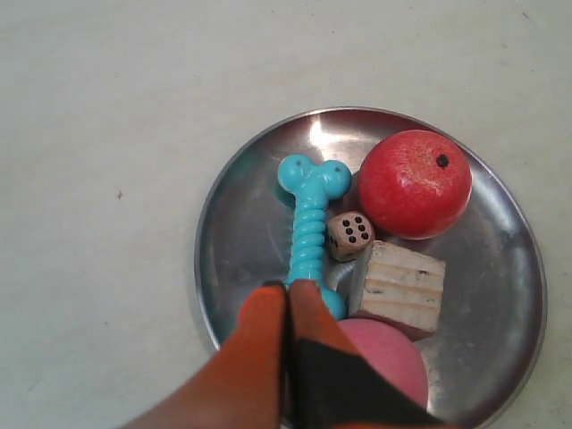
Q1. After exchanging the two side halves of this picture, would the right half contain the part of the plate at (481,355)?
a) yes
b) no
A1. b

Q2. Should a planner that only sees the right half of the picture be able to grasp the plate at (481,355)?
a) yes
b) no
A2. a

